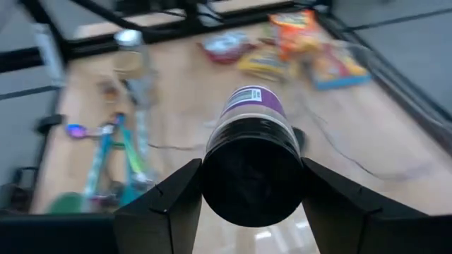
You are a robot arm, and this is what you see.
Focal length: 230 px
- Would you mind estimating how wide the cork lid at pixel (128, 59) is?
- About 5.5 cm.
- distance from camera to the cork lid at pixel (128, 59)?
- About 43.4 cm.
